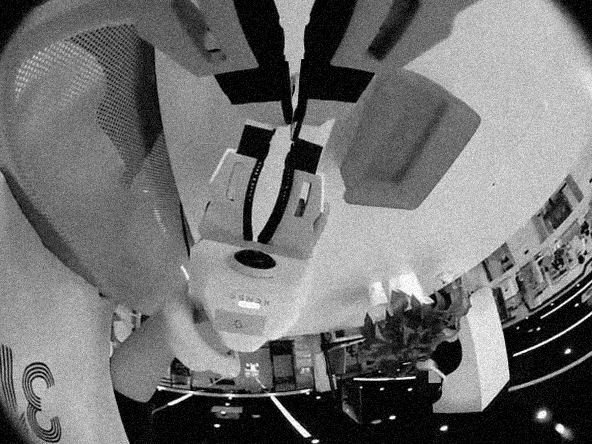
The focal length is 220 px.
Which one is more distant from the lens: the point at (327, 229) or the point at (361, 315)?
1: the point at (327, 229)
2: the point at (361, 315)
2
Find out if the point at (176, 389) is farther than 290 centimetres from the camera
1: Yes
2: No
1
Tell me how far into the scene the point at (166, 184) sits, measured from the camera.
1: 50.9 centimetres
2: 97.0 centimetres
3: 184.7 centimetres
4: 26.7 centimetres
4
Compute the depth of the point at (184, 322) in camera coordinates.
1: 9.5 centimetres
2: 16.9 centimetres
1
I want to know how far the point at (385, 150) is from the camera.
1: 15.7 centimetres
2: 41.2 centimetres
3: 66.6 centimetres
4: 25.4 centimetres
4
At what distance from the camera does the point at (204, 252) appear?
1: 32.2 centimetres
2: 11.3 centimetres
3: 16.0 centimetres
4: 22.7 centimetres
2
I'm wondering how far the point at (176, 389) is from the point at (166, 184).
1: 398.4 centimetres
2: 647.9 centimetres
2
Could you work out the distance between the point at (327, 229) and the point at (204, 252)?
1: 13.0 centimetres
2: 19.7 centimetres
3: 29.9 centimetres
3
